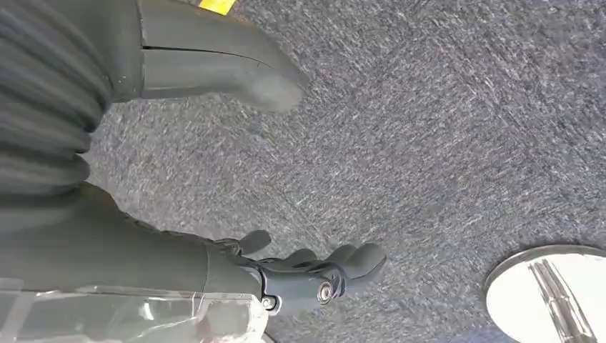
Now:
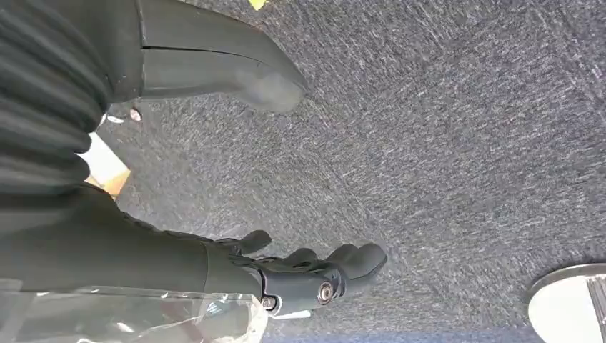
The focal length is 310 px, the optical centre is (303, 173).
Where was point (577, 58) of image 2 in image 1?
[472, 73]
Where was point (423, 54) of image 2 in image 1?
[350, 82]
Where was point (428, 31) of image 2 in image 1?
[351, 62]
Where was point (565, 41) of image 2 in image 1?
[460, 60]
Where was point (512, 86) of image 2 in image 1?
[429, 101]
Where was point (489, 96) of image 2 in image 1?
[412, 112]
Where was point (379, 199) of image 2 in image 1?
[335, 221]
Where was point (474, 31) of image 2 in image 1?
[389, 58]
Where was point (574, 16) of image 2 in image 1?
[462, 41]
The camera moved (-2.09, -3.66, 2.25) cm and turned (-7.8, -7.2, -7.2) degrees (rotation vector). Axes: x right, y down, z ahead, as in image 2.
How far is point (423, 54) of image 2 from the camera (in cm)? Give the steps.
In image 1: (350, 82)
Lens distortion: small
Corrected for the turn = (350, 82) rotated by (7.8, 7.2, 7.2) degrees = (409, 40)
Parallax in x = 409 - 423 = -14 px
Pixels from centre = 409 - 303 = 106 px
Depth = (focal length * move right - pixels from centre * move ahead) / parallax = (310 * (-2.09) - 106 * 2.25) / (-14) = (-647.9 - 238.5) / (-14) = -886.4 / (-14) = 63.3 cm
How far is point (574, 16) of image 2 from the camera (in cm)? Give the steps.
In image 1: (462, 41)
Lens distortion: small
Corrected for the turn = (462, 41) rotated by (7.8, 7.2, 7.2) degrees = (550, 1)
Parallax in x = 550 - 574 = -24 px
Pixels from centre = 550 - 303 = 247 px
Depth = (focal length * move right - pixels from centre * move ahead) / parallax = (310 * (-2.09) - 247 * 2.25) / (-24) = (-647.9 - 555.75) / (-24) = -1203.65 / (-24) = 50.2 cm
